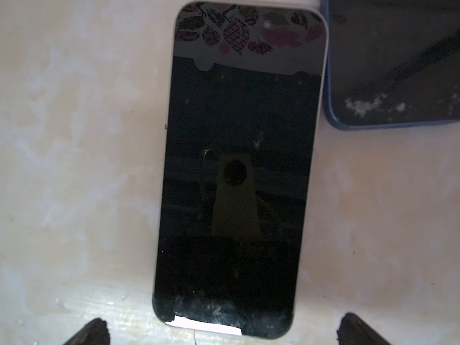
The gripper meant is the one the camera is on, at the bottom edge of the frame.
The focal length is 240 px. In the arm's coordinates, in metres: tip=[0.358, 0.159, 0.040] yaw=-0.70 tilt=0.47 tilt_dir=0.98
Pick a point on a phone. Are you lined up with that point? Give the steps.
Phone: at (406, 59)
Where the gripper would land: (222, 301)
Gap right in the picture ≈ 0.085 m
Gap up in the picture ≈ 0.108 m
Picture right, in the arm's axes = (cos(yaw), sin(yaw)) = (cos(-0.70), sin(-0.70)) = (0.765, -0.644)
Picture up, in the arm's axes = (-sin(yaw), cos(yaw)) = (0.644, 0.765)
Move = gap right × picture right + gap up × picture up = 0.085 × (0.765, -0.644) + 0.108 × (0.644, 0.765) = (0.135, 0.028) m
Goal = tip + move = (0.358, 0.159) + (0.135, 0.028) = (0.493, 0.187) m
Length of the move = √(0.135² + 0.028²) = 0.138 m
Lined up (within 0.02 m)? 0.138 ≥ 0.02, so no
